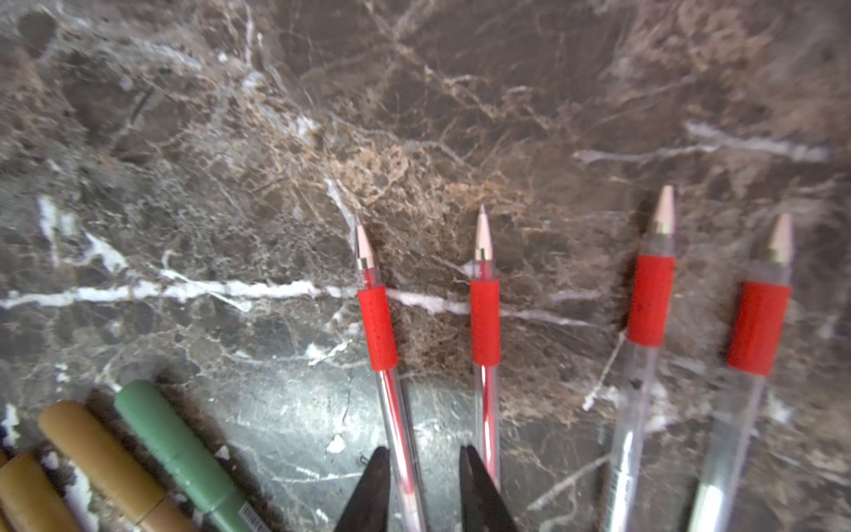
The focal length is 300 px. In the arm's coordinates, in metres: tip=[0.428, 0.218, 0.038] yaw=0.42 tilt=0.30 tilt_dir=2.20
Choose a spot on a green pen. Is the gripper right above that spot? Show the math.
Green pen: pixel (179, 442)
Going straight down, the gripper lands at: (427, 388)
Offset right in the image ~ -0.102 m
Offset up in the image ~ -0.021 m
Image right, in the arm's axes = (cos(yaw), sin(yaw)) = (cos(0.42), sin(0.42)) = (0.913, 0.408)
Image up, in the arm's axes = (-sin(yaw), cos(yaw)) = (-0.408, 0.913)
Move = offset right * image right + offset up * image up = -0.102 * (0.913, 0.408) + (-0.021) * (-0.408, 0.913) = (-0.085, -0.061) m
New position = tip + move = (0.428, 0.218) + (-0.085, -0.061) = (0.343, 0.157) m
Distance to move = sqrt((-0.085)**2 + (-0.061)**2) = 0.105 m
Lined up (within 0.02 m)? 0.105 >= 0.02, so no
